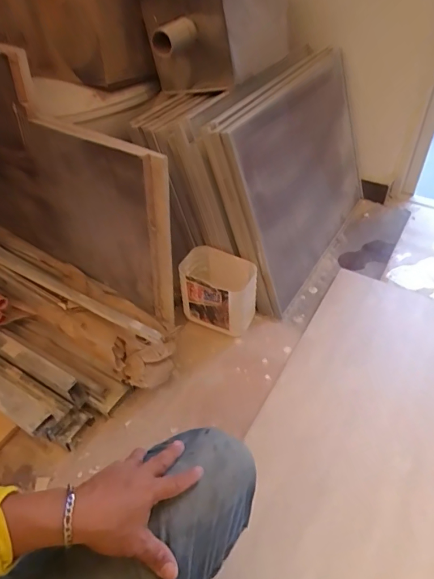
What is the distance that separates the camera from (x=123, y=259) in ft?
3.356

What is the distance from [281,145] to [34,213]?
2.423ft

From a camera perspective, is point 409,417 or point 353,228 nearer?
point 409,417

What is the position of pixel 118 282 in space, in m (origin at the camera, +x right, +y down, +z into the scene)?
(-0.249, -0.018, 1.056)

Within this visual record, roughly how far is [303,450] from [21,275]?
0.822m

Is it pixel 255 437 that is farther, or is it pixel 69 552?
pixel 255 437

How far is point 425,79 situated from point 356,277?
0.686 meters

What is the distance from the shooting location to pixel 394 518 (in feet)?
2.448

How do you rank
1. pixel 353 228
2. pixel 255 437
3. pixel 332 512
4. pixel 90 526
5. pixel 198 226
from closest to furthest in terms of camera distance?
pixel 90 526 → pixel 332 512 → pixel 255 437 → pixel 198 226 → pixel 353 228

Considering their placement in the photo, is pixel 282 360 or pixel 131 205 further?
pixel 282 360

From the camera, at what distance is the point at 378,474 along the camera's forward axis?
0.805 meters

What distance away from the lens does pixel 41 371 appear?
924 mm

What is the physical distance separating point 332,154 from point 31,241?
96.8 cm

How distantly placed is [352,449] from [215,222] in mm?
610

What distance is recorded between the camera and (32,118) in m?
0.976

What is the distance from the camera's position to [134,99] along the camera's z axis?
1162 mm

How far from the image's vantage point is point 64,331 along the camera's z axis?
3.067 feet

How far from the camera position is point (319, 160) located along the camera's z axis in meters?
1.216

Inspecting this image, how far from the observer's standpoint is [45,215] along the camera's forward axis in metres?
1.189

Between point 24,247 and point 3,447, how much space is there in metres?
0.592

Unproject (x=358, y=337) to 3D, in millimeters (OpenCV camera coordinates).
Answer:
(347, 117, 1025)

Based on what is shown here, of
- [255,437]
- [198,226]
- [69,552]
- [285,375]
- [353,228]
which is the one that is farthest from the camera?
[353,228]

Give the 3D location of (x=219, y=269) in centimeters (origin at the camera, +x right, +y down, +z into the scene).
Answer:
(0.7, -5.1, 108.2)
